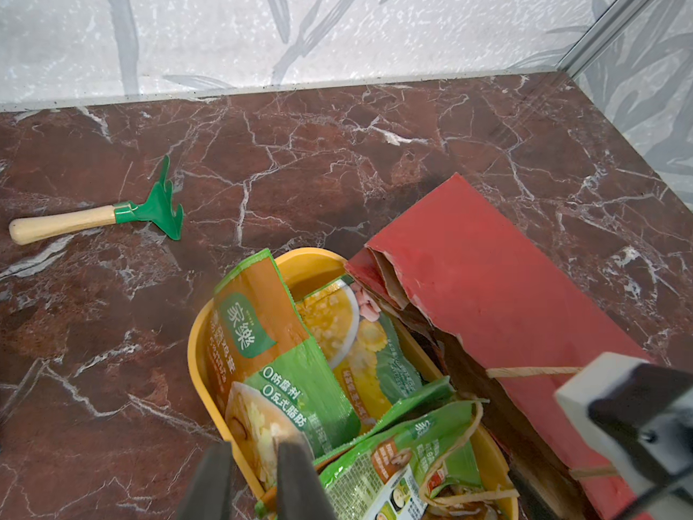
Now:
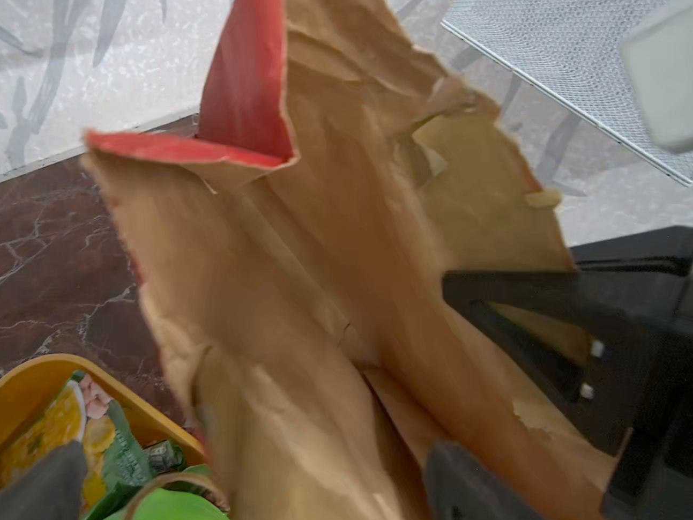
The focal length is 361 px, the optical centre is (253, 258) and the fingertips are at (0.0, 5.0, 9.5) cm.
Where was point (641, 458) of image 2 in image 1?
out of view
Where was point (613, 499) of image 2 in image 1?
out of view
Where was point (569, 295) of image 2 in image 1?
out of view
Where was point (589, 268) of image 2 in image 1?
out of view
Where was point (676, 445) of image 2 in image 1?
out of view
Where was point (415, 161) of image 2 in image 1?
out of view
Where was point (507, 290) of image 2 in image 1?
out of view
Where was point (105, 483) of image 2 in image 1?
[379, 380]
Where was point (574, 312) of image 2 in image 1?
out of view
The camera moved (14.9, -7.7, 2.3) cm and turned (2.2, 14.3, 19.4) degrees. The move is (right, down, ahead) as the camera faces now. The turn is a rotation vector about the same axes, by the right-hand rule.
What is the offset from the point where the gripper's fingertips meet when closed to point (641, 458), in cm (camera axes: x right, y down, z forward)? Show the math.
In image 1: out of view, so can't triangulate
Depth by eye ≈ 11.4 cm
Right of the camera ≈ 12.3 cm
Down from the camera ≈ 5.9 cm
Offset = (right, down, depth) - fingertips = (12.3, 5.9, 11.4) - (0.0, 5.0, 9.5) = (12.3, 0.9, 1.9) cm
Between the fingers? no
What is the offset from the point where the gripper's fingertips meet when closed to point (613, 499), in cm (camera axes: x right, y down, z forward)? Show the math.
In image 1: out of view, so can't triangulate
Depth by eye ≈ 11.4 cm
Right of the camera ≈ 11.4 cm
Down from the camera ≈ 7.1 cm
Offset = (right, down, depth) - fingertips = (11.4, 7.1, 11.4) - (0.0, 5.0, 9.5) = (11.4, 2.1, 1.9) cm
Between the fingers? no
